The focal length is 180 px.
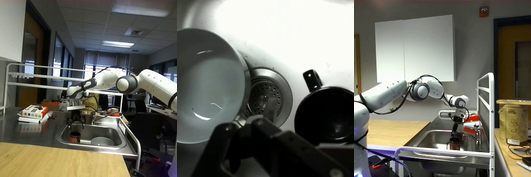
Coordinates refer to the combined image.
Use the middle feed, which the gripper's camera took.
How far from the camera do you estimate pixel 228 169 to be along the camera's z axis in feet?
0.28

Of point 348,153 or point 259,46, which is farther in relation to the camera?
point 259,46

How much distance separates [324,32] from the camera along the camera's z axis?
0.30 m

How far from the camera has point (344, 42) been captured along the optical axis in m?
0.29

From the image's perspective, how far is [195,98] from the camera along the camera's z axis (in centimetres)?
36.6

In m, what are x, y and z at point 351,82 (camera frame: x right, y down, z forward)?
(0.143, -0.010, 0.286)

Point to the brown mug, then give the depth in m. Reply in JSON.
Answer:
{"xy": [333, 115], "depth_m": 0.202}

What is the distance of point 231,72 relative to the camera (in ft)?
1.15

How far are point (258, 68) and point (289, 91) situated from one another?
71 millimetres

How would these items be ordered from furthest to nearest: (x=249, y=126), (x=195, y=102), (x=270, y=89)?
(x=195, y=102) > (x=270, y=89) > (x=249, y=126)

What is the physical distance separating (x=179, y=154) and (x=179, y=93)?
0.373ft

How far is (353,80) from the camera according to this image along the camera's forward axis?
0.29 metres

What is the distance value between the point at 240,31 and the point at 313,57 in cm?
14.6

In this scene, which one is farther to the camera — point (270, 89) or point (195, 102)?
point (195, 102)

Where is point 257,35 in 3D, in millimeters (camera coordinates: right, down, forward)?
(-15, -98, 338)

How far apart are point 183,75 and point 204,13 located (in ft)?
0.42

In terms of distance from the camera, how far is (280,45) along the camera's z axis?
32.5cm

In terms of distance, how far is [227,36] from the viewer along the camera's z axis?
35.5cm
